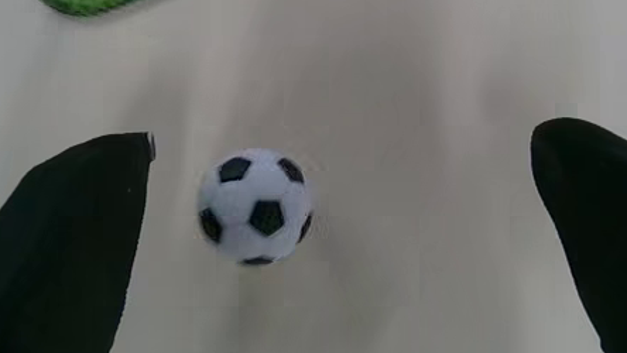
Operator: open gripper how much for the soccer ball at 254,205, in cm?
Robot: My estimate is 2.1 centimetres.
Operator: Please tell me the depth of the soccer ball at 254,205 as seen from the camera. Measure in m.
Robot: About 0.099 metres.
